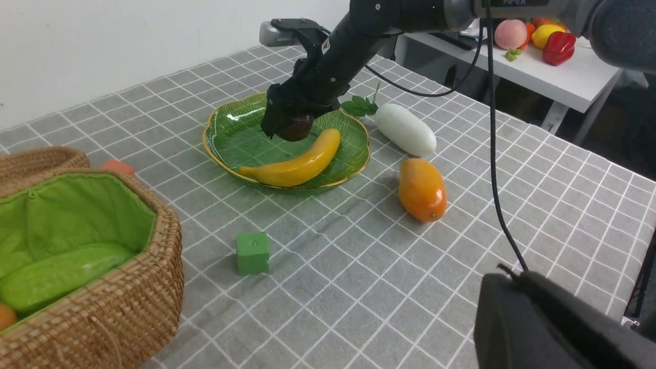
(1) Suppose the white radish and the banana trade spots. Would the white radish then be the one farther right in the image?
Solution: no
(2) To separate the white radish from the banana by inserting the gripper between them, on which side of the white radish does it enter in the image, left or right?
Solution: left
